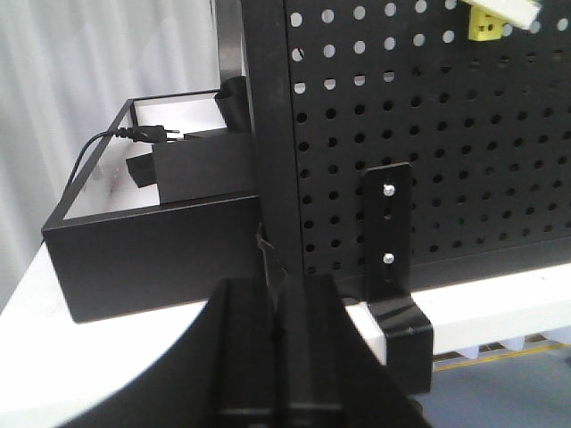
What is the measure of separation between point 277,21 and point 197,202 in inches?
4.81

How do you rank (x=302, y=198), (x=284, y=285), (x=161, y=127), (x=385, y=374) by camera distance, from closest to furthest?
(x=385, y=374), (x=284, y=285), (x=302, y=198), (x=161, y=127)

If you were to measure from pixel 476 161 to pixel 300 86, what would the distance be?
0.380 ft

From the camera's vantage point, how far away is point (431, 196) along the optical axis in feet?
0.868

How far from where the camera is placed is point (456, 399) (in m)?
1.117

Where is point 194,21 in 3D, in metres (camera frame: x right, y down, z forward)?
(-0.169, -0.362, 0.922)

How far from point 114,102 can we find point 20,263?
1.384 ft

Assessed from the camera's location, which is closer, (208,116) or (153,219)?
(153,219)

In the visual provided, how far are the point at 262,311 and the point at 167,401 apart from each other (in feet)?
0.114

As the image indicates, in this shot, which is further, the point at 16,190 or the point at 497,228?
the point at 16,190

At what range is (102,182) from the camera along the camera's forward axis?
0.407 metres

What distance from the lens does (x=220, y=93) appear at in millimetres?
627

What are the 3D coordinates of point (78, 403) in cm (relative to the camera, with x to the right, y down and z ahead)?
(-11.1, 11.7, 25.1)

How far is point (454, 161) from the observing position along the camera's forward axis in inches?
10.15

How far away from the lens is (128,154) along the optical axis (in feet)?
1.673

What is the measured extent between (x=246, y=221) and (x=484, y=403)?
1089 mm

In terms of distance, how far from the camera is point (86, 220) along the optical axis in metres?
0.273

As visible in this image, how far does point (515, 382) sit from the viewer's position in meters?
1.155

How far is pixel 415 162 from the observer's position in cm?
25.4

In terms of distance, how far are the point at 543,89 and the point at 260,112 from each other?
160 mm

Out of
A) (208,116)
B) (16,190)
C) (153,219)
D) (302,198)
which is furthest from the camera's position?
(16,190)

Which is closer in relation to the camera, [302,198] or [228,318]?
[228,318]

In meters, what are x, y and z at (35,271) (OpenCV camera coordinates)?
(-0.194, 0.061, 0.360)
